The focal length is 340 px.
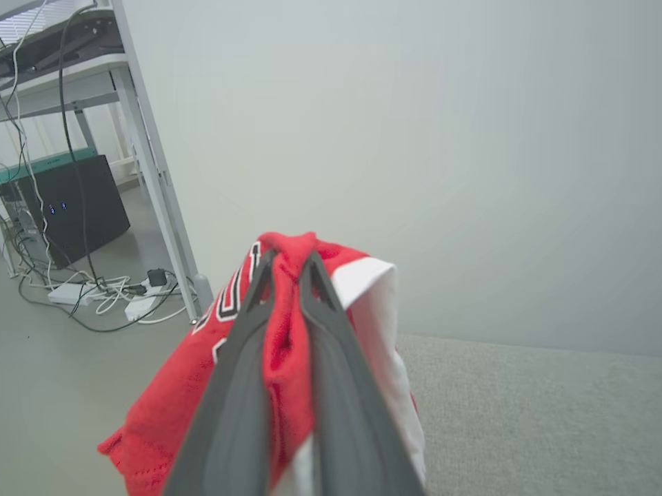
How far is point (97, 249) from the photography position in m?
1.49

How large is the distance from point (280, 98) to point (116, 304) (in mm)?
995

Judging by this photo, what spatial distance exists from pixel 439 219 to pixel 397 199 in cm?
7.9

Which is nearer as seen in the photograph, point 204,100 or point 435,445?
point 435,445

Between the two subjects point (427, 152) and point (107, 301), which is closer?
point (427, 152)

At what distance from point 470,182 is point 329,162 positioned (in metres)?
0.24

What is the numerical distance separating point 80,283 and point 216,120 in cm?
107.8

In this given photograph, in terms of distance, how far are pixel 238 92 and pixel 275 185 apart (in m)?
0.18

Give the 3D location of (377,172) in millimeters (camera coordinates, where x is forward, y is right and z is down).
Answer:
(596, 80, -132)

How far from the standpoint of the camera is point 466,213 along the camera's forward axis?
0.58 metres

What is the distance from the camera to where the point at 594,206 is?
1.731ft

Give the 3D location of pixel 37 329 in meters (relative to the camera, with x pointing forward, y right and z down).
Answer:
(1.059, -1.015, 0.287)

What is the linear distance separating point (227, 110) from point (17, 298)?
1.35 m

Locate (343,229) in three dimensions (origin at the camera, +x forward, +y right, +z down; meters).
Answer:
(0.669, 0.023, -0.036)

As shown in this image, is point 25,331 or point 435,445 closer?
point 435,445

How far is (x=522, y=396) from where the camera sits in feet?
0.98

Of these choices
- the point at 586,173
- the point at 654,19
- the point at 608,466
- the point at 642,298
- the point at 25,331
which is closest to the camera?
the point at 608,466

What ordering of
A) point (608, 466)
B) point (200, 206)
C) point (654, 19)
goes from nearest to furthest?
point (608, 466), point (654, 19), point (200, 206)

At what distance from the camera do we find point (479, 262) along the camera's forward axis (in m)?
0.62

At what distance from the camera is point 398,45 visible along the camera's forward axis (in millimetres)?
498

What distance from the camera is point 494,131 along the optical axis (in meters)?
0.52

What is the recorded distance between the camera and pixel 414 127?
0.55 meters

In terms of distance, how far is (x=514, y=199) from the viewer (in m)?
0.56
